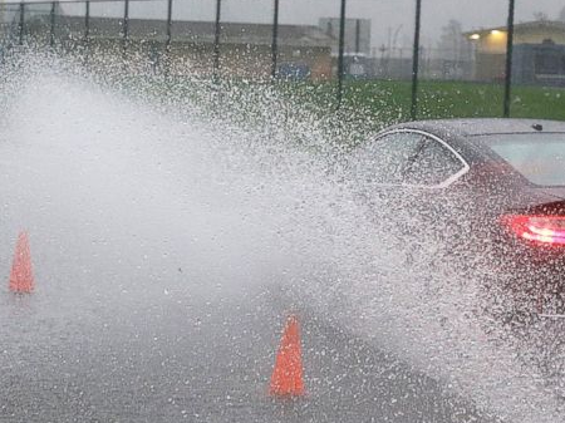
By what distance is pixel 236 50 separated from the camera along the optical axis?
99.0ft

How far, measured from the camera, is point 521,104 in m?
22.9

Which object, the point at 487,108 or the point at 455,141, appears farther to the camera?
the point at 487,108

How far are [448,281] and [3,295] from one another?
339 centimetres

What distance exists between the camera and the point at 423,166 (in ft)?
33.8

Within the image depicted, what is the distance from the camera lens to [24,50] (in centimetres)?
3873

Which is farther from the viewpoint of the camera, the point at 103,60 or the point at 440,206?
the point at 103,60

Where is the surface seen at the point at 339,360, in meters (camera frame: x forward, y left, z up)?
(9.07, -0.32, -0.85)

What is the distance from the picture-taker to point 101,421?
296 inches

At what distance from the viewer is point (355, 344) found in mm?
9566

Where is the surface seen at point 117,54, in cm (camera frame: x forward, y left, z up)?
(3380, 350, 333)

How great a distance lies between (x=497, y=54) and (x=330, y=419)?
609 inches

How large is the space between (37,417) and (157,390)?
832 millimetres

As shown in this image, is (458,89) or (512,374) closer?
(512,374)

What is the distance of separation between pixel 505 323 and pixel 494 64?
13844 millimetres

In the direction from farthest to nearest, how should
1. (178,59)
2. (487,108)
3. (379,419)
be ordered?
(178,59) > (487,108) > (379,419)

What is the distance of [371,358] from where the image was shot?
9185mm

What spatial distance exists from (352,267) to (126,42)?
73.6 feet

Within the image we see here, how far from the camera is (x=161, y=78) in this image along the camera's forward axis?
31910 mm

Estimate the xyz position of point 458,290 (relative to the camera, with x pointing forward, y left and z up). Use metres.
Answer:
(9.49, -1.04, -0.47)

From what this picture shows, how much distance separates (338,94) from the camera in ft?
88.7

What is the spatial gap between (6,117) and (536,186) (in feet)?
82.8

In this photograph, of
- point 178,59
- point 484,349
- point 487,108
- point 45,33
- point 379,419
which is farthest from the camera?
point 45,33
